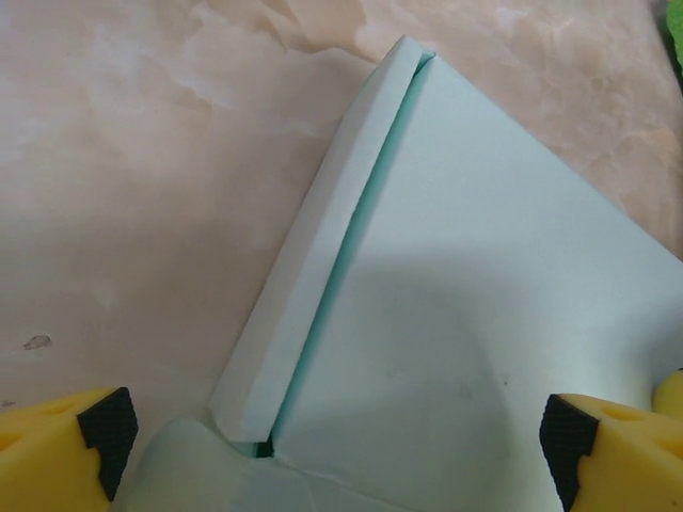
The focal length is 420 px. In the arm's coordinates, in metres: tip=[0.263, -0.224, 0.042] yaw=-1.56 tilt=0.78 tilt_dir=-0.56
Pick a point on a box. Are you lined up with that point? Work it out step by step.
Box: pixel (470, 288)
Going straight down, the gripper lands at: (338, 412)
Gap right in the image ≈ 0.030 m
Gap up in the image ≈ 0.029 m
Image right, in the arm's axes = (cos(yaw), sin(yaw)) = (cos(-1.56), sin(-1.56)) = (0.011, -1.000)
Image up, in the arm's axes = (-sin(yaw), cos(yaw)) = (1.000, 0.011)
Move = gap right * image right + gap up * image up = 0.030 * (0.011, -1.000) + 0.029 * (1.000, 0.011) = (0.029, -0.030) m
Target = tip + move = (0.263, -0.224) + (0.029, -0.030) = (0.292, -0.254) m
Length of the move = sqrt(0.029^2 + (-0.030)^2) = 0.042 m
Lined up (within 0.02 m)? 0.042 >= 0.02, so no
